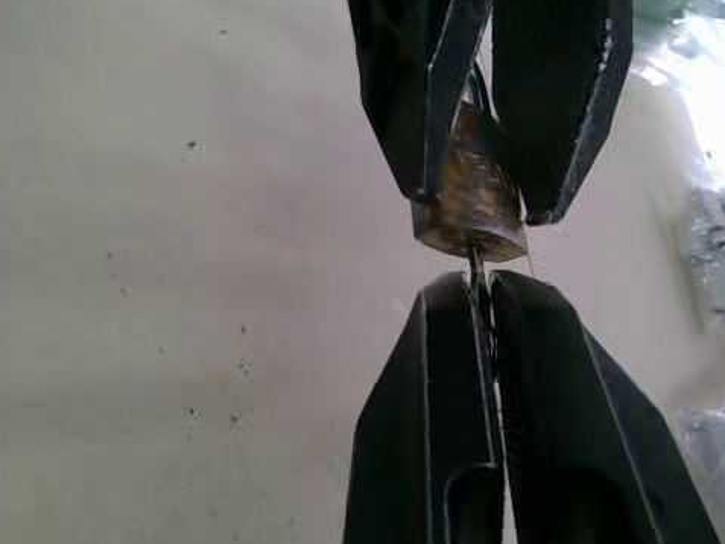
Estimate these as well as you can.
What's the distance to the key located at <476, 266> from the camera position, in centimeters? 9.5 centimeters.
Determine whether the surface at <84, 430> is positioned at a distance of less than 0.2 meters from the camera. Yes.
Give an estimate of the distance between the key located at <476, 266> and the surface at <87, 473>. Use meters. 0.102 meters.
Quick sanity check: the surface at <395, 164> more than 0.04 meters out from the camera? Yes.
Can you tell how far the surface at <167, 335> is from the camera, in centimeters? 16.2 centimeters.
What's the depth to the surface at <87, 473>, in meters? 0.137 meters.
